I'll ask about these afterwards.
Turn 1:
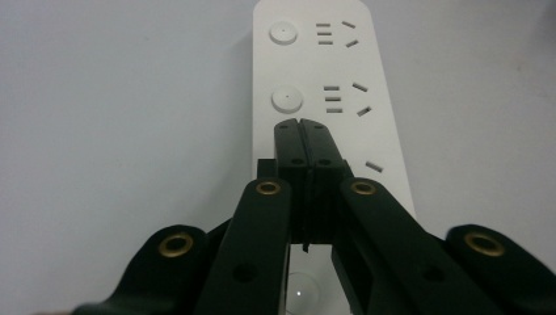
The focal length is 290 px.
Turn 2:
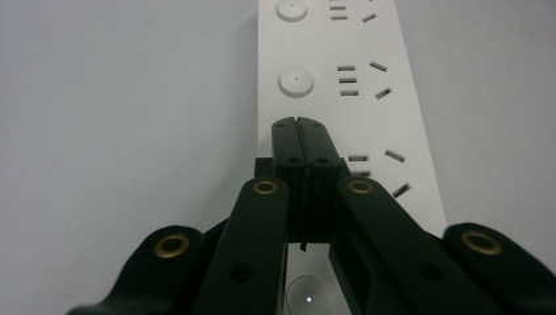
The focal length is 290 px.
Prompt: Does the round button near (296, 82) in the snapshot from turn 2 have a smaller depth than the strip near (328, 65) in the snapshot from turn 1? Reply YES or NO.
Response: YES.

